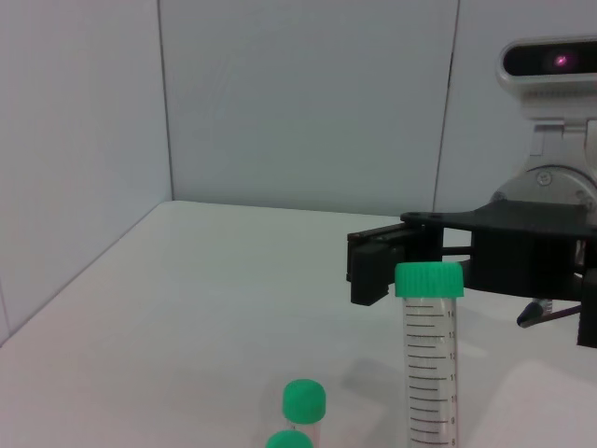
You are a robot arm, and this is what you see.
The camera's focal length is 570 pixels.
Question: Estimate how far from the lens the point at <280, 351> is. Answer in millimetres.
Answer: The point at <280, 351> sits about 498 millimetres away.

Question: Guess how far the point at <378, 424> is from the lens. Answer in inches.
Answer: The point at <378, 424> sits about 16.6 inches away.

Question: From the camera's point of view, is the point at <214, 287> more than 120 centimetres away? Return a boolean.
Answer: False

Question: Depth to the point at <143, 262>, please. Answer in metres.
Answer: Approximately 0.644 metres.

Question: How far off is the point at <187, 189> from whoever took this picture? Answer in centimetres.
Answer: Around 82.8 centimetres.

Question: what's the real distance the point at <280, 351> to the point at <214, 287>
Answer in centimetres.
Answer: It comes to 13.0 centimetres.

